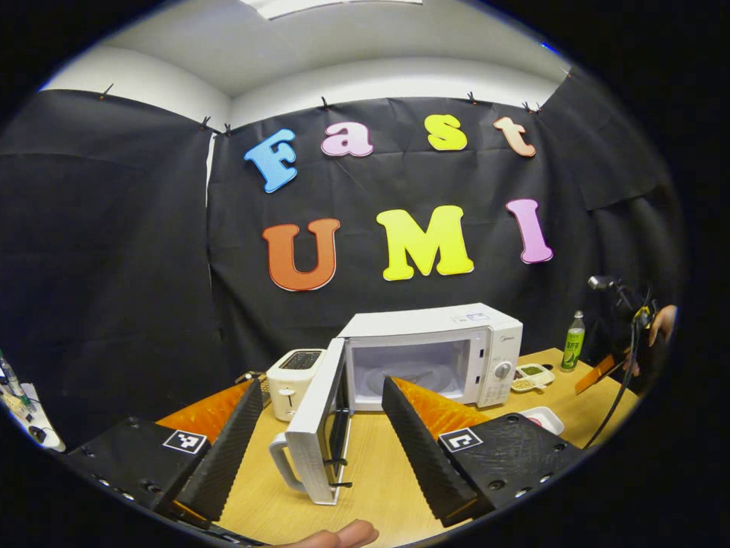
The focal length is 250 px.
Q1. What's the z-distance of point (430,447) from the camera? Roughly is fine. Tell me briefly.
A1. 7 centimetres or so.

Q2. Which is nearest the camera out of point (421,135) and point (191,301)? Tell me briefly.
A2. That's point (191,301).

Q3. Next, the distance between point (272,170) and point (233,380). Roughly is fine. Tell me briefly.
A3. They're about 107 centimetres apart.

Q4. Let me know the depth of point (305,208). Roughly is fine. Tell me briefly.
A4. Somewhere near 90 centimetres.

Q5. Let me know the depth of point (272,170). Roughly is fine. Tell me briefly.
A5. That's 91 centimetres.

